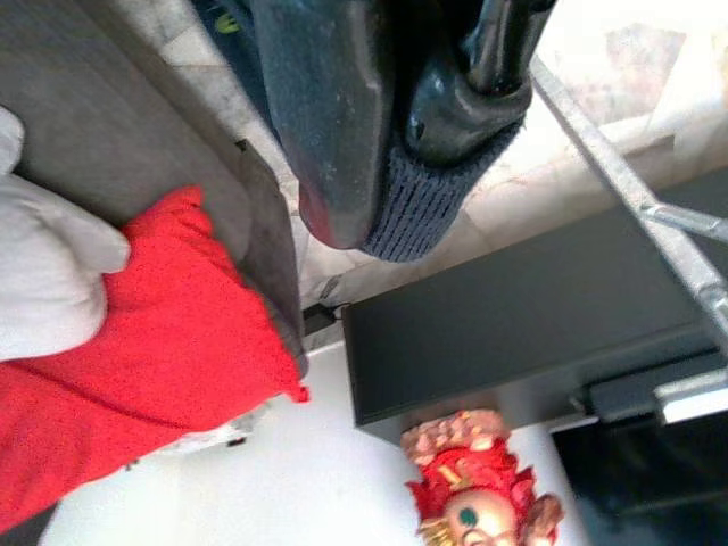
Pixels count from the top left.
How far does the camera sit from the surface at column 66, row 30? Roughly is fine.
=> 15 inches
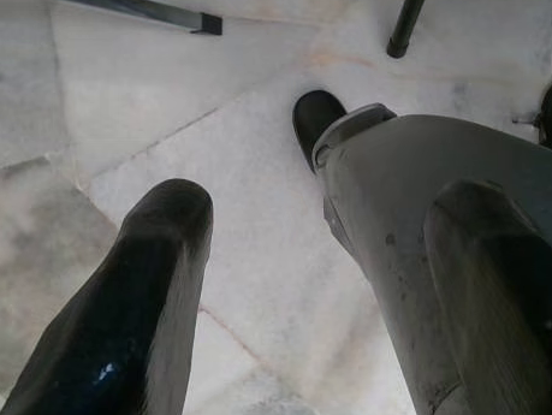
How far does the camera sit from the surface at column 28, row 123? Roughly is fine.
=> 22 inches
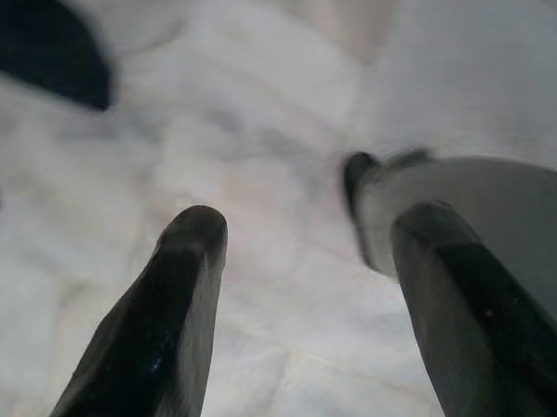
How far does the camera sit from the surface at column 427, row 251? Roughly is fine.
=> 3 inches
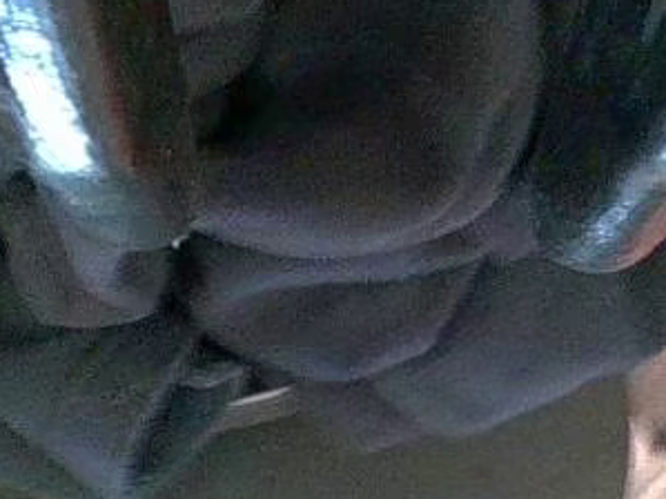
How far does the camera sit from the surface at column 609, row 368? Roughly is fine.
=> 7 inches
